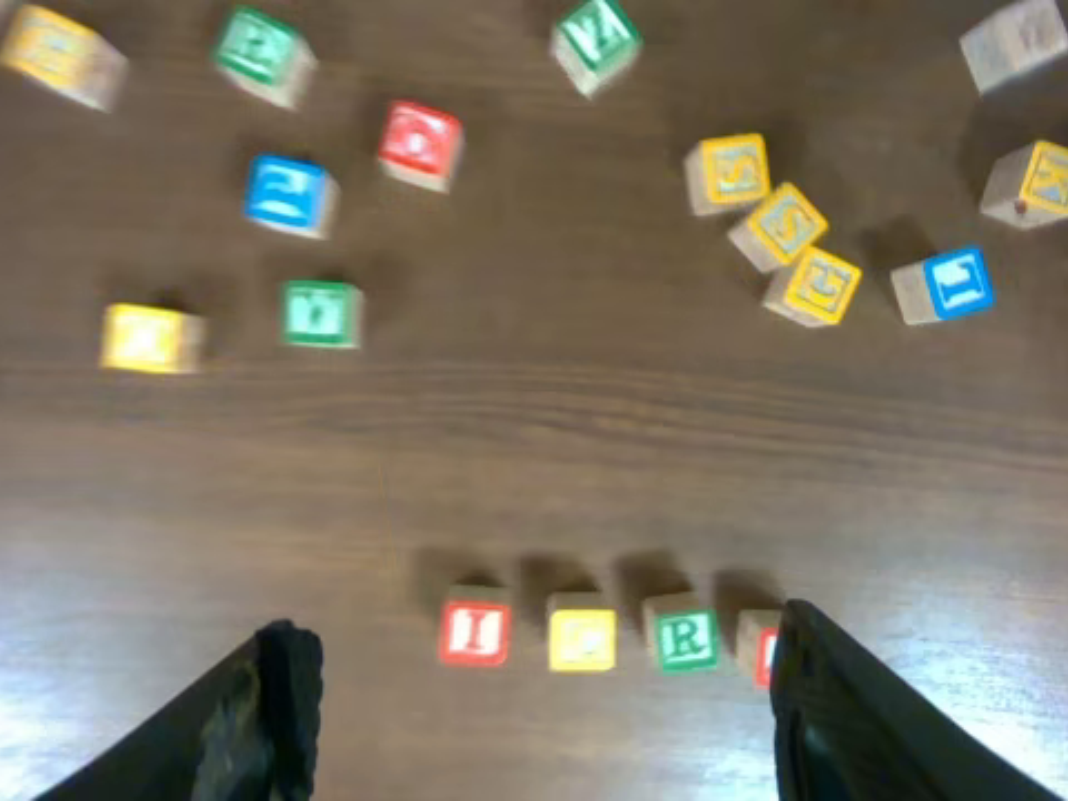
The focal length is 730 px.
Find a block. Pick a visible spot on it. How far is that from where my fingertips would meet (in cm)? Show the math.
Where the fingertips would meet: at (513, 658), depth ≈ 9.5 cm
Block: at (1037, 181), depth ≈ 35.8 cm
Forward = object depth - fingertip depth = 35.8 - 9.5 = 26.3 cm
Right of the fingertips ≈ 26.0 cm
Down from the fingertips ≈ -14.5 cm
Total distance = √(forward² + right² + down²) = √(26.3² + 26.0² + (-14.5)²) = 39.7 cm
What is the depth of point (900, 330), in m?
0.39
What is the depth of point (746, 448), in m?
0.39
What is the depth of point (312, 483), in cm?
38.3
